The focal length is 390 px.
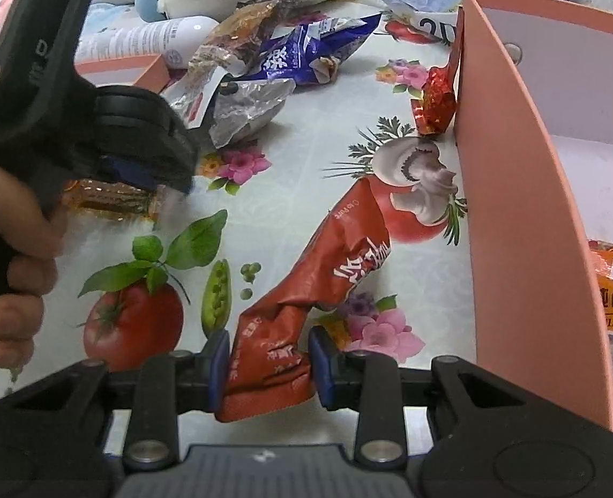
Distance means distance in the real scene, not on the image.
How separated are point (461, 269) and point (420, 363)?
0.064 metres

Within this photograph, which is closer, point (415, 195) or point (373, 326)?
point (373, 326)

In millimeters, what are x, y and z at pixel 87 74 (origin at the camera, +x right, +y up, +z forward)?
(-269, 219, 410)

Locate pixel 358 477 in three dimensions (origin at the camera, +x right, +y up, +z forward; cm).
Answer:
(0.8, -3.4, 5.2)

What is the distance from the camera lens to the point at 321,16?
0.430m

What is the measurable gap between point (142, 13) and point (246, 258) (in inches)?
14.85

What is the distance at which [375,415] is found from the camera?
0.070 metres

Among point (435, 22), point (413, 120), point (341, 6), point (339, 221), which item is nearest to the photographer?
point (339, 221)

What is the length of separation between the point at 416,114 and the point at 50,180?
0.272 metres

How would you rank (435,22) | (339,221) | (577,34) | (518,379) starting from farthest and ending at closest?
1. (435,22)
2. (577,34)
3. (339,221)
4. (518,379)

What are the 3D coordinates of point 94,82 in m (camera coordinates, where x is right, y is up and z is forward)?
(-0.258, 0.207, 0.411)

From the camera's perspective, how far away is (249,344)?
0.129 meters

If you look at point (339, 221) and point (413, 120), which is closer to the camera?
point (339, 221)

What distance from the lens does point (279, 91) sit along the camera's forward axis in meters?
0.282

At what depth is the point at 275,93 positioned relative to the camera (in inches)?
11.05

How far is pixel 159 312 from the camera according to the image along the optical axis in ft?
0.748

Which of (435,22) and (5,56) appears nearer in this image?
(5,56)

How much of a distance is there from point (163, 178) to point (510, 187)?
189 mm

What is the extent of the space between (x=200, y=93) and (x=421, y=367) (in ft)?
0.835

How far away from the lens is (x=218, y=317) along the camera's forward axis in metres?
0.223

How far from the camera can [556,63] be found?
8.97 inches

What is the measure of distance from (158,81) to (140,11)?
0.439ft

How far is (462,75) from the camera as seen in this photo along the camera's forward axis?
245 millimetres
